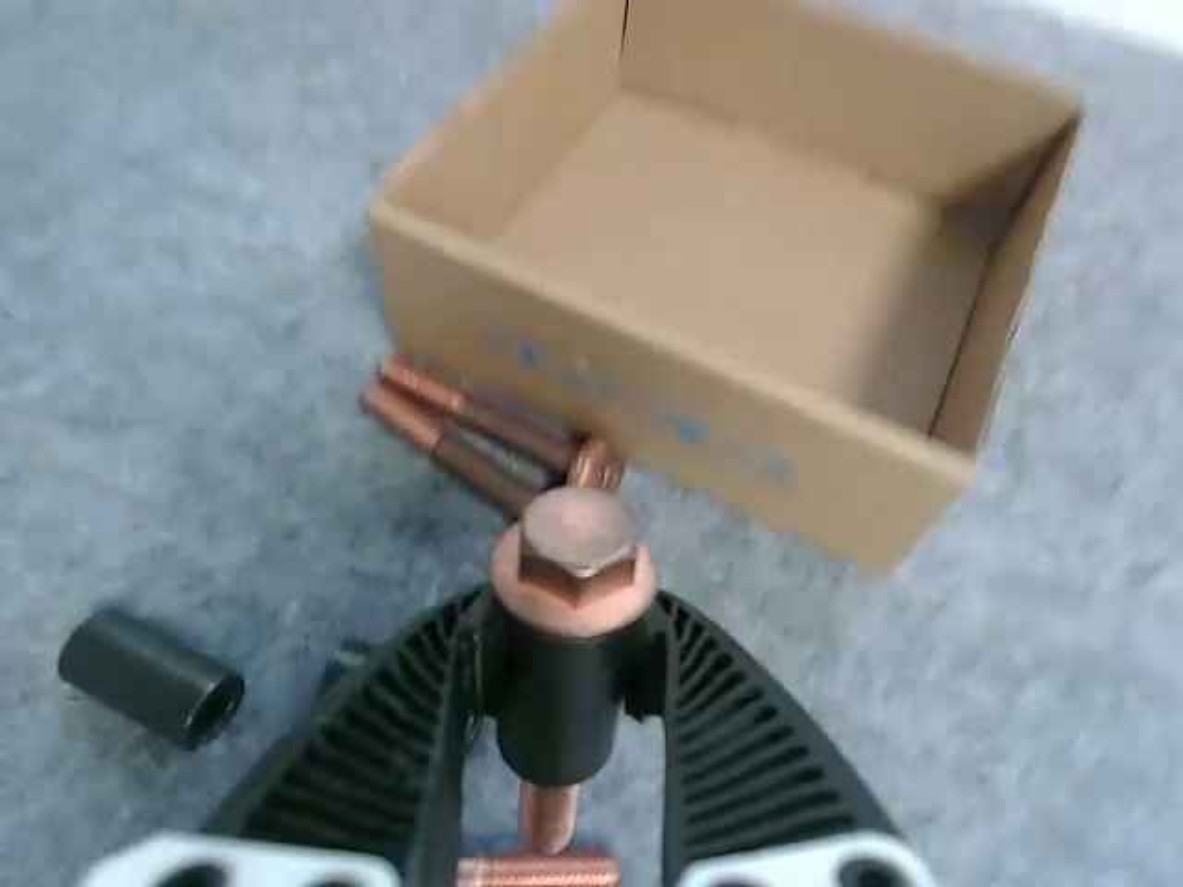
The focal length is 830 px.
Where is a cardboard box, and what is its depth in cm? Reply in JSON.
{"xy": [740, 435], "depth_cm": 19.7}
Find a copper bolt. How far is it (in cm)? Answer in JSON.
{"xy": [575, 549], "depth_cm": 10.5}
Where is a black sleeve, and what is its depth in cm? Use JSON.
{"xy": [557, 714], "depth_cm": 11.6}
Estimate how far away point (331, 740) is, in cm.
9.0
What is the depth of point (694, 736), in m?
0.094
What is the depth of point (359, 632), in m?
0.200
